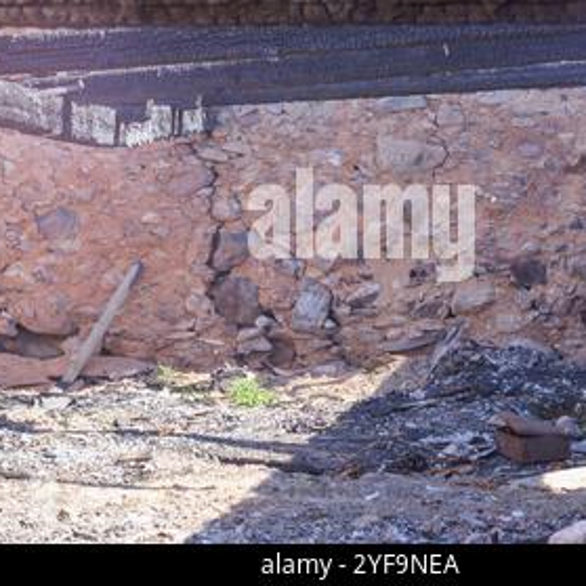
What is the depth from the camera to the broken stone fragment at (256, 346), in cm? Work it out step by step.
Opposite edges: (236, 347), (272, 344)
Real size parallel to the image plane ≈ 30.7 cm
Apparent size = √((272 - 236)² + (347 - 344)²) = 36 px
Focal length ≈ 1450 px
Depth = focal length × real size / apparent size = 1450 × 30.7 / 36 = 1236.5 cm
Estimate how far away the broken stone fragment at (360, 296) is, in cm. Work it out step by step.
Opposite edges: (350, 307), (378, 283)
Real size parallel to the image plane ≈ 30.8 cm
Apparent size = √((378 - 350)² + (307 - 283)²) = 37 px
Depth = focal length × real size / apparent size = 1450 × 30.8 / 37 = 1207.0 cm
